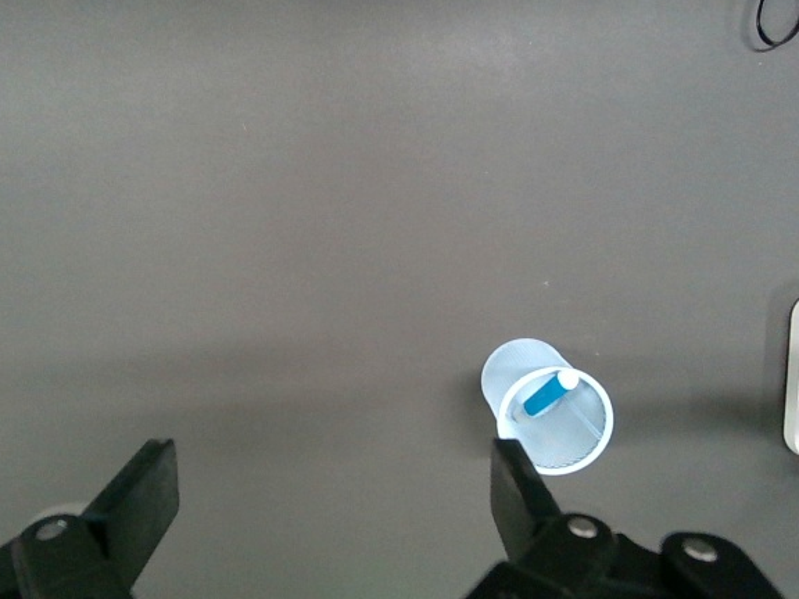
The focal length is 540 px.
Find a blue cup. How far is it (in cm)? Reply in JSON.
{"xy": [576, 440], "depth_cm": 44.9}
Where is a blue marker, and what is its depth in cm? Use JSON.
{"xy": [548, 393], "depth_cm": 43.3}
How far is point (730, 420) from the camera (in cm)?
51.6
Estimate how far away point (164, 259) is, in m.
0.506
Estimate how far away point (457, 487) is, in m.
0.538
